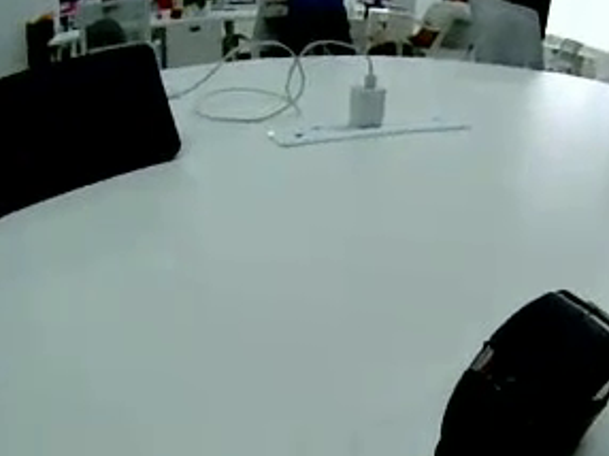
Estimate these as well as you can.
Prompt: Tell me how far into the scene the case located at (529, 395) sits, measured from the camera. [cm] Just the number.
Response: 13.2

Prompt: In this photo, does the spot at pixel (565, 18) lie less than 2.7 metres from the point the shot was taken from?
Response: no

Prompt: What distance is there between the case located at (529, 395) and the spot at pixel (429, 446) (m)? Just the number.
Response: 0.075

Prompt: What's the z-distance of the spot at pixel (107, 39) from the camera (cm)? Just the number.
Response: 263.8

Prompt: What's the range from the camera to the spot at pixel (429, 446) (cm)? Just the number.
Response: 18.9

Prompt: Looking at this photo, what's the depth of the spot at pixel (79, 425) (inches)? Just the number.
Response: 7.7

